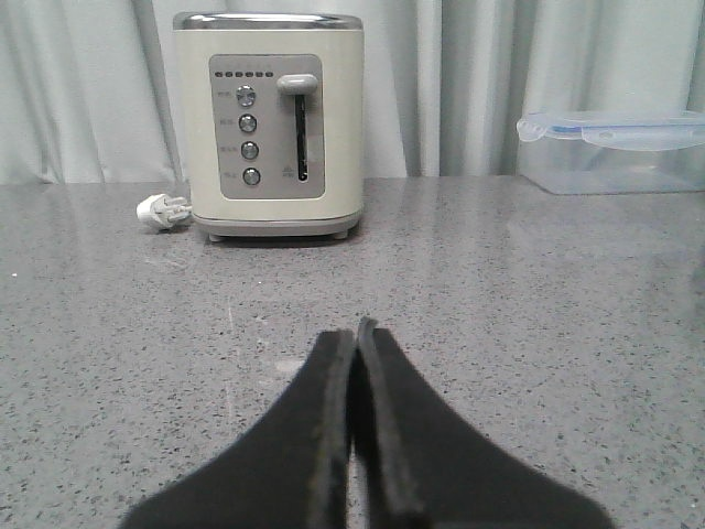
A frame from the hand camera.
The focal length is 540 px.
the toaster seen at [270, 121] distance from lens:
41.2cm
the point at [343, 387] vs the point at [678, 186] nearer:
the point at [343, 387]
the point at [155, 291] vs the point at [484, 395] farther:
the point at [155, 291]
